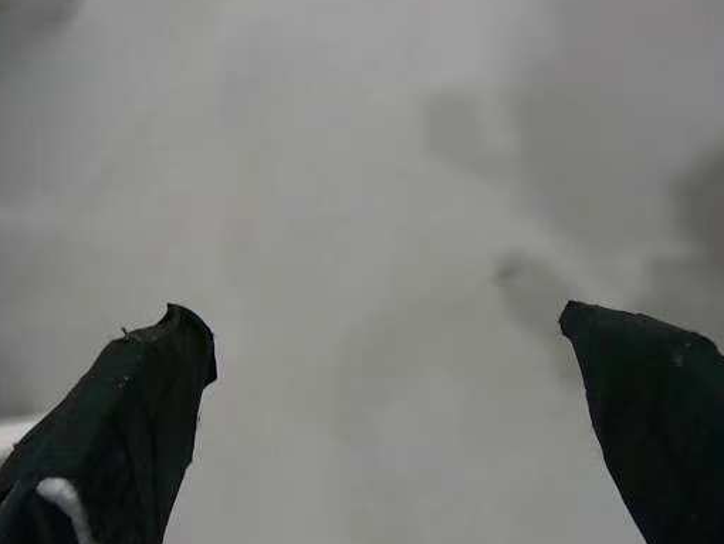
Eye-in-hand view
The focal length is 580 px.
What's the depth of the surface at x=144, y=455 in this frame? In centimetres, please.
approx. 7.5 cm
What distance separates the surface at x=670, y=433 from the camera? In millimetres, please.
approx. 76 mm
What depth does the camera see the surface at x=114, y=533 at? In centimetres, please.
approx. 6.8 cm
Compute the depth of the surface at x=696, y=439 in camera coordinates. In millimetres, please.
approx. 71 mm
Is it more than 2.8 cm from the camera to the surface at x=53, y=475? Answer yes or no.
yes
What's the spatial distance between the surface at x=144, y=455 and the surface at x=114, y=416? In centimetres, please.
approx. 0.9 cm
